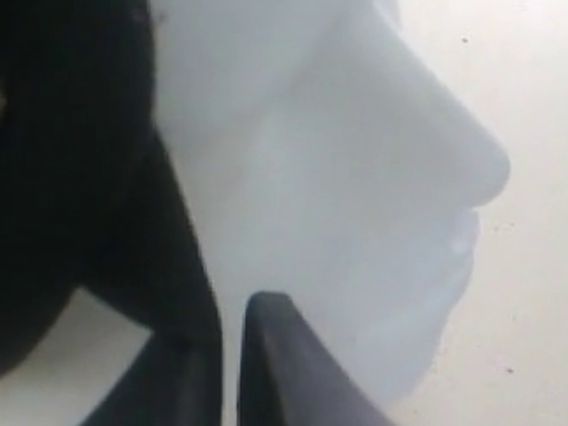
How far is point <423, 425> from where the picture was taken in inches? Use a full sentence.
Point <423, 425> is at a depth of 15 inches.
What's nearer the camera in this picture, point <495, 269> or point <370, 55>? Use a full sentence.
Between point <495, 269> and point <370, 55>, the one closer to the camera is point <370, 55>.
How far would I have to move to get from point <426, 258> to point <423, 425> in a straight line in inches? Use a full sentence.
The segment joining point <426, 258> and point <423, 425> has a length of 9 inches.
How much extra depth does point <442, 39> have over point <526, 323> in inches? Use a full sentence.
From the camera, point <442, 39> is more distant than point <526, 323> by 4 inches.
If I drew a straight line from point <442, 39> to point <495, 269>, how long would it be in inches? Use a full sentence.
Measured in 3D, the distance from point <442, 39> to point <495, 269> is 6 inches.
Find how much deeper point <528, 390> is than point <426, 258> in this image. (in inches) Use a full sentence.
The extra depth of point <528, 390> over point <426, 258> is 8 inches.
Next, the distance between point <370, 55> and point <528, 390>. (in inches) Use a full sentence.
The Euclidean distance from point <370, 55> to point <528, 390> measures 11 inches.
